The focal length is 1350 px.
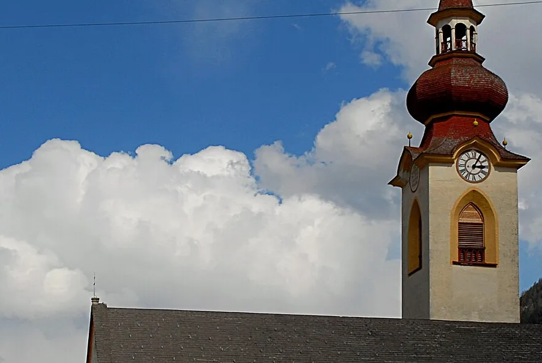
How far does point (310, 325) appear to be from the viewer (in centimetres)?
5301

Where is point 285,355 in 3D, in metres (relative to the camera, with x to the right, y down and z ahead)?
(0.53, 6.60, 50.64)

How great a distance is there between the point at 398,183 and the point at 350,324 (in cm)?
953

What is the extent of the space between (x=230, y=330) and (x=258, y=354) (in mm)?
1830

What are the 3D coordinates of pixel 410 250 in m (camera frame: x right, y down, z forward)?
(6.15, 3.05, 59.11)

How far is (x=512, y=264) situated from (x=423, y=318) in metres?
4.70

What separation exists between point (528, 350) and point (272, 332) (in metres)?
10.3

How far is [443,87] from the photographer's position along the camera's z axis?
5882 cm

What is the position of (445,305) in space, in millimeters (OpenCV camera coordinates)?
(7291, 5194, 55994)

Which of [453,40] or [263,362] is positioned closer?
[263,362]

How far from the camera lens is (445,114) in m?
59.2

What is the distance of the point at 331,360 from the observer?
50.9 metres

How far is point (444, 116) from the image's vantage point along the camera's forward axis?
59241mm

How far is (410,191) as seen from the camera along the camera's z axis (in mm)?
59418

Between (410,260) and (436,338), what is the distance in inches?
267

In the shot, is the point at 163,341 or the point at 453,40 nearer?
the point at 163,341

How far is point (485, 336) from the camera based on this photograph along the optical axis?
53636 mm

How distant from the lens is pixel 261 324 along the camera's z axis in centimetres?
5250

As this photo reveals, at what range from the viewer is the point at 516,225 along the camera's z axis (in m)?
57.7

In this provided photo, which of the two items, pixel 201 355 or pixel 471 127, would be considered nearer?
pixel 201 355

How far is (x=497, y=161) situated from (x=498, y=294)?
574cm
